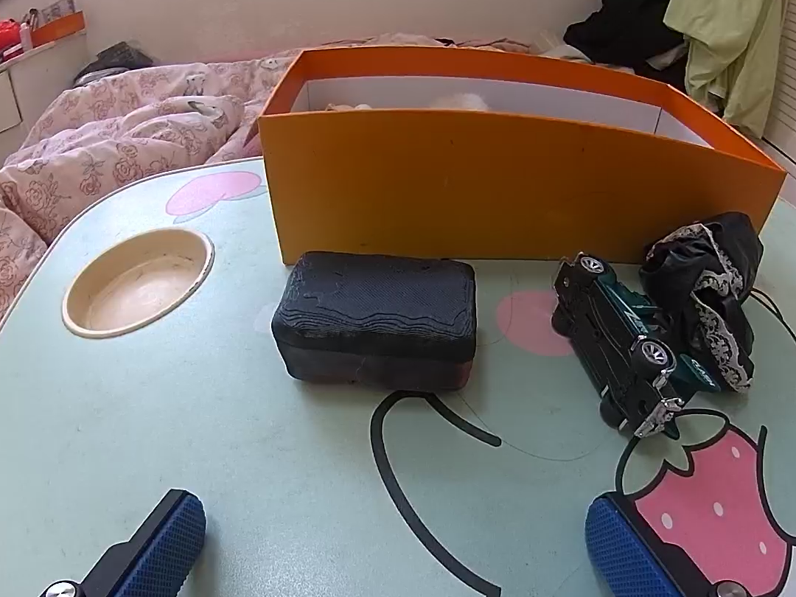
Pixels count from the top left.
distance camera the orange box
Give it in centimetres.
15.6
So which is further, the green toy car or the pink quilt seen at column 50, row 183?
pink quilt
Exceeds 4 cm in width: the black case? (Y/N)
Y
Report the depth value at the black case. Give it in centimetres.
12.0
